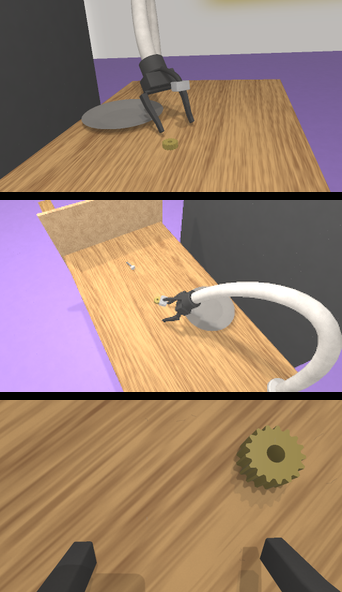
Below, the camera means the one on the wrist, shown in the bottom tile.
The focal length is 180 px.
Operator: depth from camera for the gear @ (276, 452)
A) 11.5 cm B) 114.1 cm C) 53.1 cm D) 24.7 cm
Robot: A
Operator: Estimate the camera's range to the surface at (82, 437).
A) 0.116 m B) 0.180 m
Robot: A
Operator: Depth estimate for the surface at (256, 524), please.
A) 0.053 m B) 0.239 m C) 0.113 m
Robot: C
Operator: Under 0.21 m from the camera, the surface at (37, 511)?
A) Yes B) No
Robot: A
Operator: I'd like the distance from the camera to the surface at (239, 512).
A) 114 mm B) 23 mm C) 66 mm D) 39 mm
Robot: A
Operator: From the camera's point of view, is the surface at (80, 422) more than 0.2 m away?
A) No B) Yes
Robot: A
